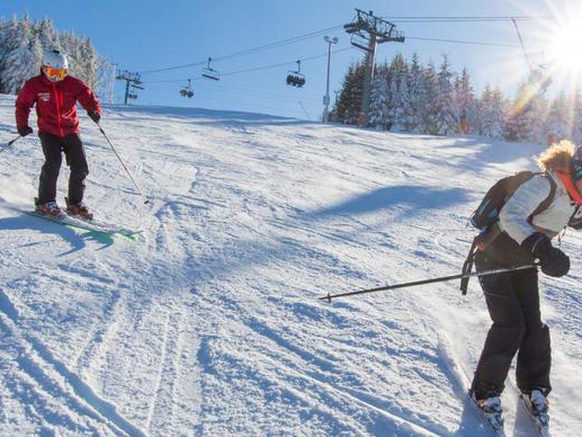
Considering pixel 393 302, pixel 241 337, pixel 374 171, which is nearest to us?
pixel 241 337

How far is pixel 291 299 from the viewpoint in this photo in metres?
4.11

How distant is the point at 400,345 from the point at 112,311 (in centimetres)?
184

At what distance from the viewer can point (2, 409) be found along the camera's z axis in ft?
8.29

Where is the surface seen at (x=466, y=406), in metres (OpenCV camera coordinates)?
(0.92, 0.98, 2.89)

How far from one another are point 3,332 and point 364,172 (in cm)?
891

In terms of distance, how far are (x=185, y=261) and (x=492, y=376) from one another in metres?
2.86

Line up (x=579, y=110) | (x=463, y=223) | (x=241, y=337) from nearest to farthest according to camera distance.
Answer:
1. (x=241, y=337)
2. (x=463, y=223)
3. (x=579, y=110)

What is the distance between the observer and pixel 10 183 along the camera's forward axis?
718 centimetres

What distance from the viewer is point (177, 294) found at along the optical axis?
4073mm

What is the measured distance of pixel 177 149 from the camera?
37.6 feet

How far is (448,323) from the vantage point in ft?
12.9

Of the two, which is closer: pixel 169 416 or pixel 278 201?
pixel 169 416

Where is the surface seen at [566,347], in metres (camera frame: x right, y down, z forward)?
(1.91, 0.89, 3.75)

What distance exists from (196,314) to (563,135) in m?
48.1

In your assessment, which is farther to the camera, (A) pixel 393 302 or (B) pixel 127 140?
(B) pixel 127 140

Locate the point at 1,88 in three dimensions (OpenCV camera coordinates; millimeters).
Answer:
(-32189, -14563, 65902)

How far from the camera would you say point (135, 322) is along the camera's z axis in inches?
139

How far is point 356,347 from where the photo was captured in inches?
134

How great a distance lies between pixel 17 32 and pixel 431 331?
72253 mm

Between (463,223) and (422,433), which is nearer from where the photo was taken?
(422,433)

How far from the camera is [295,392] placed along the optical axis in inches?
111

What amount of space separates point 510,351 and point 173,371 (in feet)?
5.70
